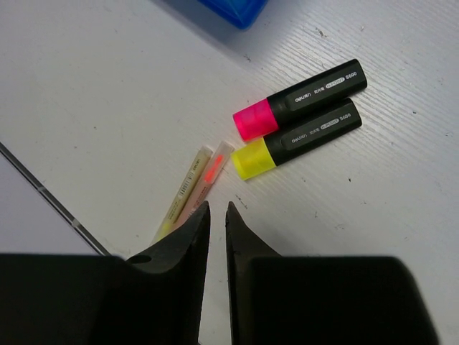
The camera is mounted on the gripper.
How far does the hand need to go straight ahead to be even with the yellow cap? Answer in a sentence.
Counting only the direction the gripper points, the yellow cap is ahead of the jaw tips by 7.5 centimetres.

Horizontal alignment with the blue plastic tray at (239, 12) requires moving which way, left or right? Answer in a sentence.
To center on the blue plastic tray, the arm must translate right.

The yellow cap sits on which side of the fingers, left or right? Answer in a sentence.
The lateral correction needed for the yellow cap is to the right.

